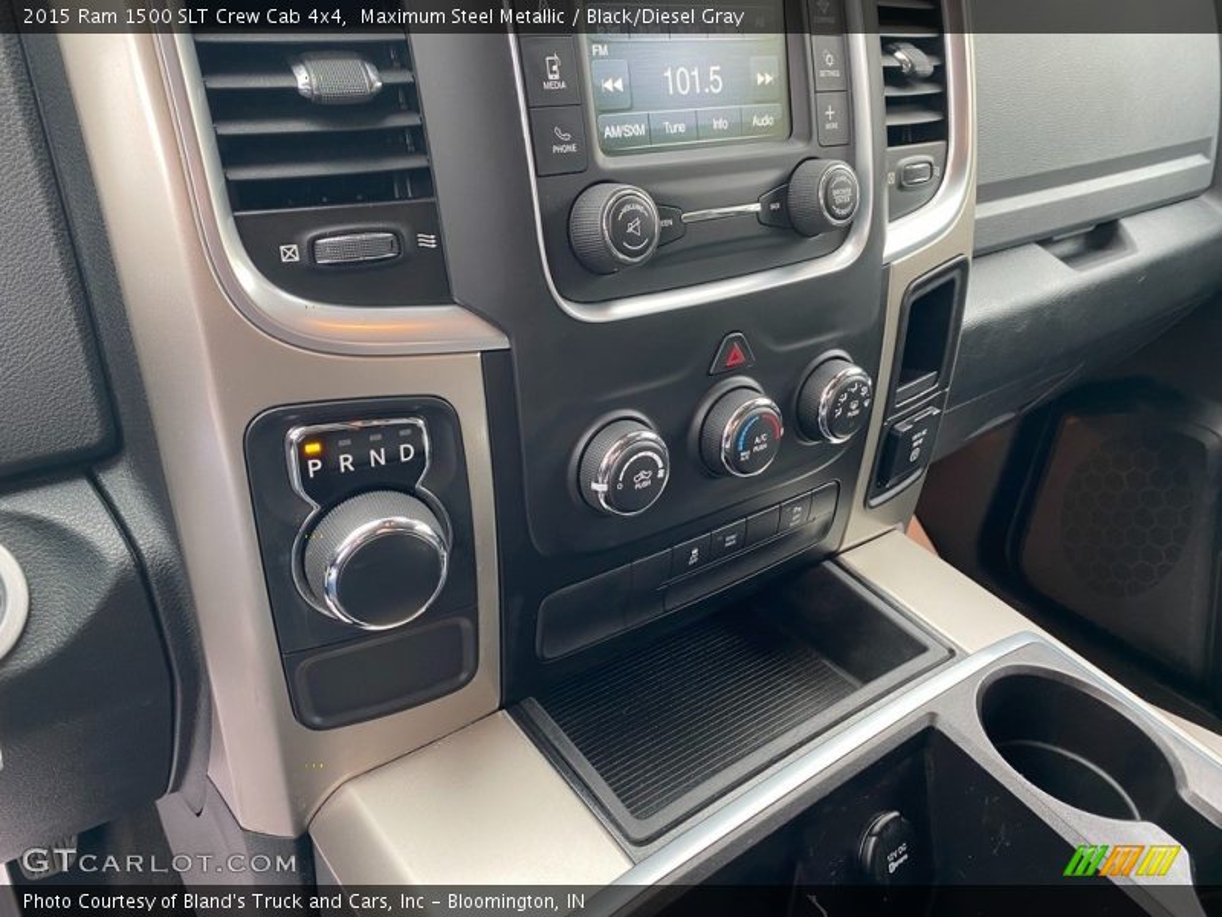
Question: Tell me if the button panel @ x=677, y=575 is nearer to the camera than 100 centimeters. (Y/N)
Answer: Y

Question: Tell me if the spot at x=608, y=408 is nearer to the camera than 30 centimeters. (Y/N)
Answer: N

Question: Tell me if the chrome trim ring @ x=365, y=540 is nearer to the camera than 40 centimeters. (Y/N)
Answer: N

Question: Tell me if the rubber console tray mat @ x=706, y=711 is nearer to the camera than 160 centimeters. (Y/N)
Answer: Y

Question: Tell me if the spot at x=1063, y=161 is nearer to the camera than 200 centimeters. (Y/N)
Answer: Y

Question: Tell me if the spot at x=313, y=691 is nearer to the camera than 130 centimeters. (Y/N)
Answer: Y

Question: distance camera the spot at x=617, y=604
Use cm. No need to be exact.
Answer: 71

